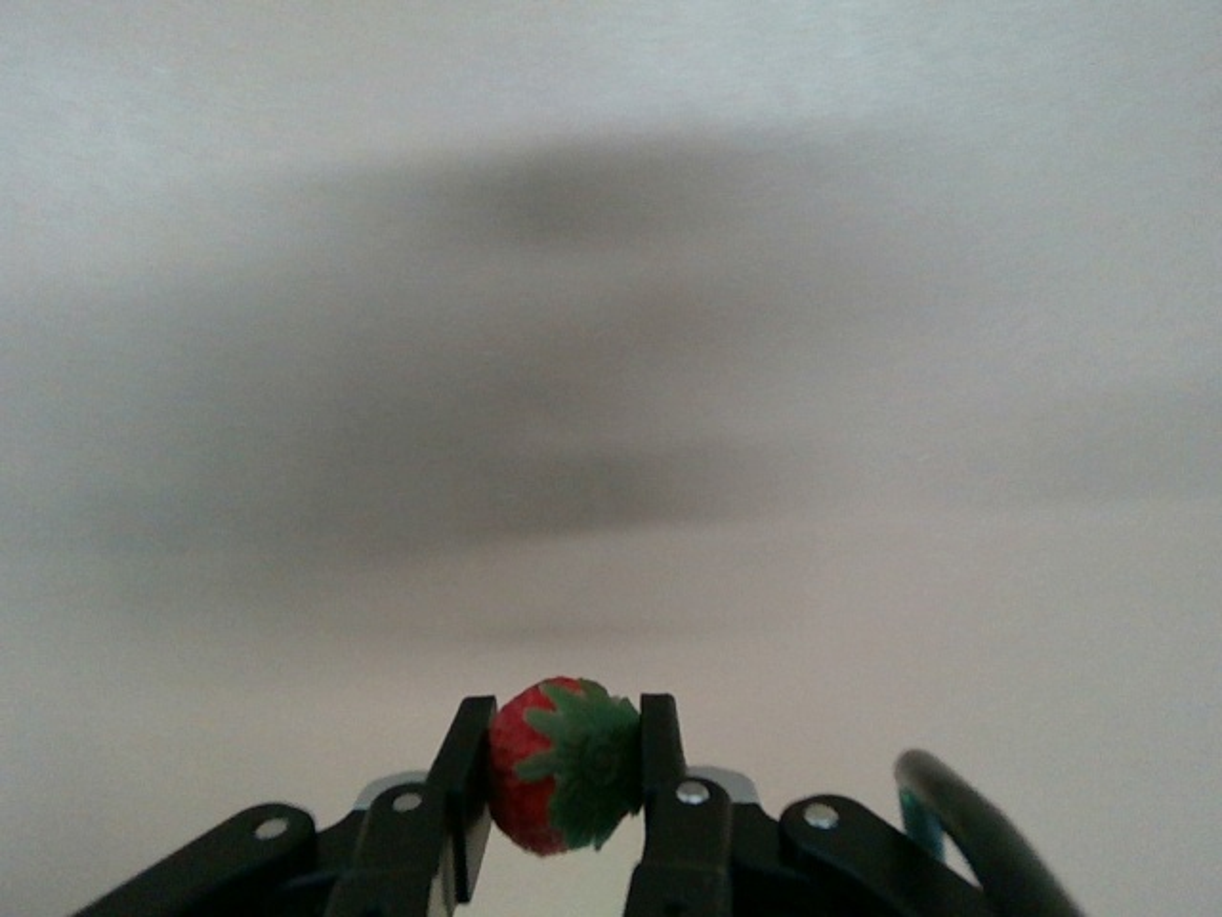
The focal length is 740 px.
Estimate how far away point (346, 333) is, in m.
0.282
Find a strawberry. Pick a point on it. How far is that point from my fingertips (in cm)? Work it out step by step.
Where the fingertips would meet: at (567, 730), depth ≈ 16.4 cm
Strawberry: at (566, 740), depth ≈ 13.4 cm
Ahead = object depth - fingertip depth = 13.4 - 16.4 = -3.0 cm
Right of the fingertips ≈ 0.2 cm
Down from the fingertips ≈ -0.9 cm
Total distance = √(ahead² + right² + down²) = √((-3.0)² + 0.2² + (-0.9)²) = 3.1 cm
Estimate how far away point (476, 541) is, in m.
0.316
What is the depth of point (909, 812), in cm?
11.0
